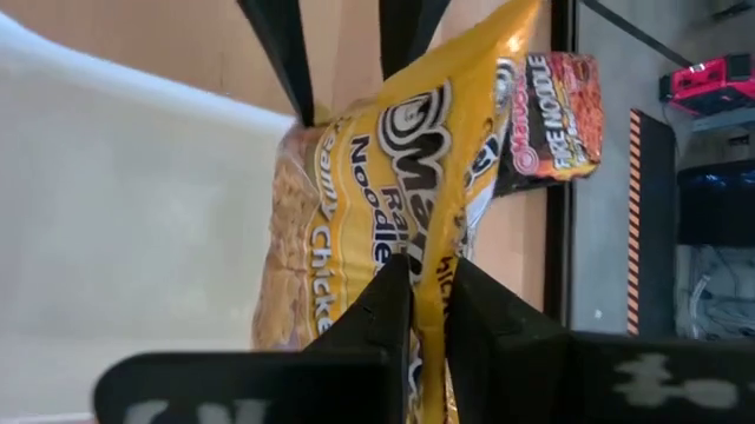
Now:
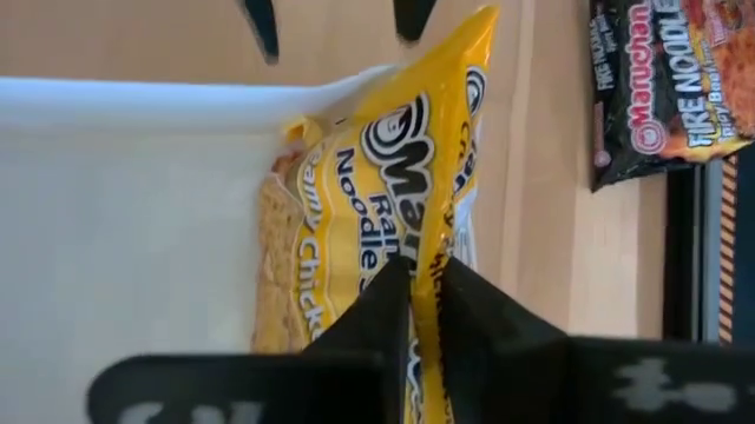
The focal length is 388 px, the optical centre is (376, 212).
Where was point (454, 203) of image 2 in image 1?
moved
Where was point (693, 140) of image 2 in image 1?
[557, 164]
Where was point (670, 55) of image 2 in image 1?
[540, 98]
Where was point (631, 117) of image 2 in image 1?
[513, 144]
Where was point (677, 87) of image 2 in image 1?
[545, 123]
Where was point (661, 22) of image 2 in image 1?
[533, 73]
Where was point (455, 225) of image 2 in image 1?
moved
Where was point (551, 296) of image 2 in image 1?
hidden
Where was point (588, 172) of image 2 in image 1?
hidden
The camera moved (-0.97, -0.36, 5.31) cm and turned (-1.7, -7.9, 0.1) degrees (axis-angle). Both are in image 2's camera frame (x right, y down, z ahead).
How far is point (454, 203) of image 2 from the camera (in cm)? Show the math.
Match in image 1: it moved, so can't triangulate
Depth by eye ≈ 9.6 cm
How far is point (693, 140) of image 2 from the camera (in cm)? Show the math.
Match in image 1: (557, 164)
Lens distortion: small
With the camera's turn undone = (557, 164) rotated by (1.7, 7.9, -0.1) degrees = (628, 148)
Disparity in x = 628 - 693 = -65 px
Pixels from centre = 628 - 376 = 252 px
Depth = (focal length · move right - pixels from centre · move ahead) / disparity = (388 · (-0.97) - 252 · 5.31) / (-65) = (-376.36 - 1338.12) / (-65) = -1714.48 / (-65) = 26.4 cm
